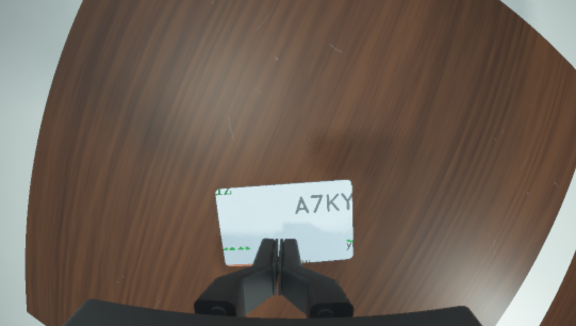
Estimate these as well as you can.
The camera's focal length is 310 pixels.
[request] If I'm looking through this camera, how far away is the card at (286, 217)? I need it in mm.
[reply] roughly 193 mm
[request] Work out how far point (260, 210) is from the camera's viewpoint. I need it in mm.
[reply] roughly 192 mm
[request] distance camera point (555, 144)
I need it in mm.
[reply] roughly 185 mm
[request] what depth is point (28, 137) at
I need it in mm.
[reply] roughly 188 mm
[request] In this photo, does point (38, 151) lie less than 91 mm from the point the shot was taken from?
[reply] no
